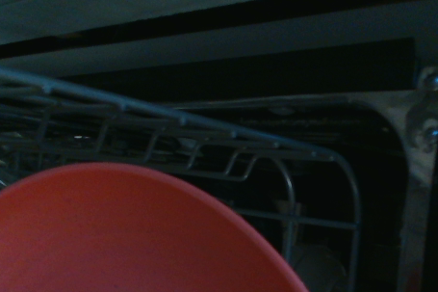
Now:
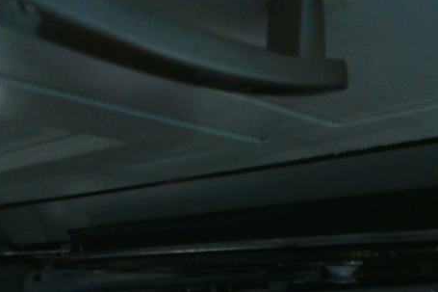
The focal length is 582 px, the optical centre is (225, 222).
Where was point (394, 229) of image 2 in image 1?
[201, 96]
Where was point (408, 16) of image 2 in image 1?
out of view
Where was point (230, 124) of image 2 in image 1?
out of view
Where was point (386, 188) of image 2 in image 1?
[202, 58]
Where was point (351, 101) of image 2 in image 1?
out of view
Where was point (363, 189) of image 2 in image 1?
[187, 58]
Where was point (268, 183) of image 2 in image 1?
[118, 47]
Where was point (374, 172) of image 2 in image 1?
[192, 42]
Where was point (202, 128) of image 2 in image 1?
out of view
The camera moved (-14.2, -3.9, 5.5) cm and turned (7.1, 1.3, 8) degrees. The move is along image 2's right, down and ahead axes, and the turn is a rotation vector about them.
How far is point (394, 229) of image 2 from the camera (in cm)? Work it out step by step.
In image 1: (201, 96)
Lens distortion: small
With the camera's turn undone = (201, 96) rotated by (-7.1, -1.3, -8) degrees = (176, 175)
Shift in x = 176 - 394 = -218 px
Pixels from centre = 176 - 225 = -49 px
Depth = (focal length * move right - pixels from centre * move ahead) / shift = (582 * (-14.2) - (-49) * 5.5) / (-218) = (-8264.4 - (-269.5)) / (-218) = -7994.9 / (-218) = 36.7 cm
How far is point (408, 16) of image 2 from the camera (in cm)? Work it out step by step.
In image 1: out of view, so can't triangulate
Depth ≈ 15.2 cm
